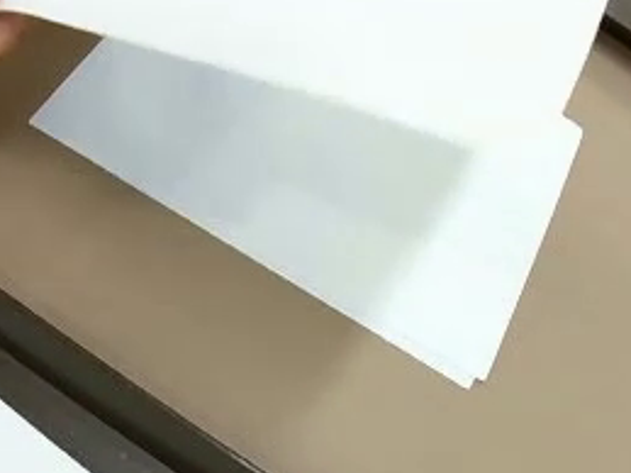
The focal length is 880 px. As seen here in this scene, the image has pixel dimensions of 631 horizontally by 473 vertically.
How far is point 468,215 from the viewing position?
537mm

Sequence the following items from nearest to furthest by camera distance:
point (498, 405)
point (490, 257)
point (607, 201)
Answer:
point (498, 405)
point (490, 257)
point (607, 201)

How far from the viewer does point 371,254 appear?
50.7 cm

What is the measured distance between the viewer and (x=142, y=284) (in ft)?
1.523

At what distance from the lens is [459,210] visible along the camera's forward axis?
537mm

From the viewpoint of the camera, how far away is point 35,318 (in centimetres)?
41.2

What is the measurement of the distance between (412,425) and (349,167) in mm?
160

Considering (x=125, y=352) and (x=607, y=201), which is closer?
(x=125, y=352)

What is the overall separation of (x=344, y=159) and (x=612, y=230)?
0.612ft

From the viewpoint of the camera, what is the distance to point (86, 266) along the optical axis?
1.510 feet

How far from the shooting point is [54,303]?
44.7 cm

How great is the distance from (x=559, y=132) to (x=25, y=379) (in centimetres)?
38.3

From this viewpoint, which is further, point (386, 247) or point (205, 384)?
point (386, 247)

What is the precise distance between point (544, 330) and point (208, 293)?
0.662ft

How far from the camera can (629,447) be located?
495mm

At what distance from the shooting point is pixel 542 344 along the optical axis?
0.510 metres

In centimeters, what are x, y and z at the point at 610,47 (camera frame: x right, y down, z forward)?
(22.8, -14.5, 64.3)

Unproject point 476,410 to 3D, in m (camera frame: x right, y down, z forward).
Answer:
(0.091, 0.096, 0.480)

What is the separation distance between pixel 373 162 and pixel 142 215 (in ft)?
0.480

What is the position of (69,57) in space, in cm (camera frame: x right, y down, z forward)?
(-14.9, -11.1, 51.7)

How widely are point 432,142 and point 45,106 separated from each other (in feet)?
0.790

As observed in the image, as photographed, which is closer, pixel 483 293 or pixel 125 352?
pixel 125 352

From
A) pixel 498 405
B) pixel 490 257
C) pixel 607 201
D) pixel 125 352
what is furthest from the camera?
pixel 607 201
